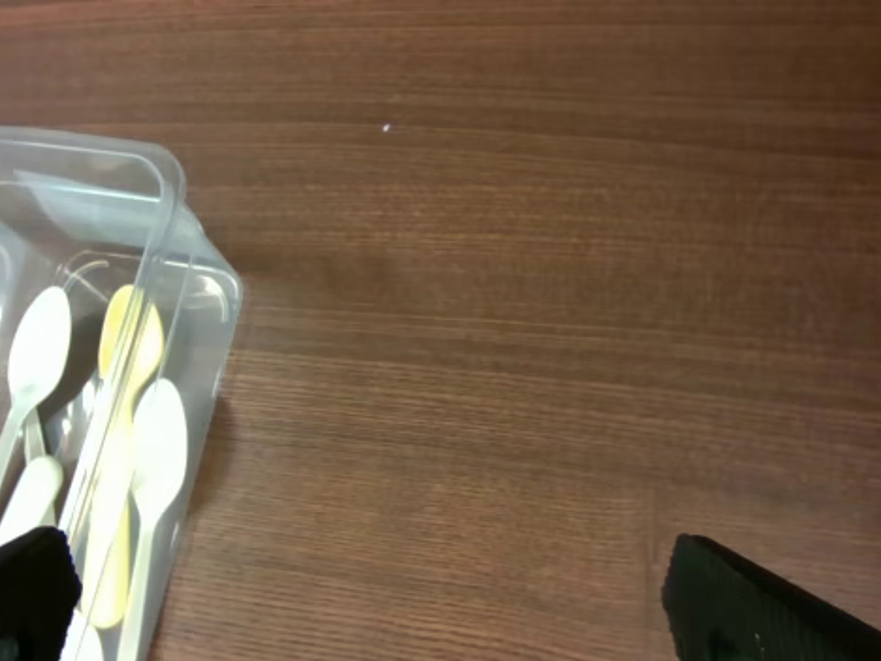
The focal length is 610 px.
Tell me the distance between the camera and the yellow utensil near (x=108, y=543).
27.5 cm
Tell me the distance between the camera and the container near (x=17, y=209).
29.6 cm
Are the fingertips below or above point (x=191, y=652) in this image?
Above
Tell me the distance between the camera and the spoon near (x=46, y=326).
30.5 cm
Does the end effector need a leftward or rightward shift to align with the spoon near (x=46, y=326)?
Left
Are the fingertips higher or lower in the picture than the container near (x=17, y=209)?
Lower
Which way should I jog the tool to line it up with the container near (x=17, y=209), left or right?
Left
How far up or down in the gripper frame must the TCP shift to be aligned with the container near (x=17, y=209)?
Up: 0.4 cm
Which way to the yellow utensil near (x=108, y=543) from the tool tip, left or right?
Left
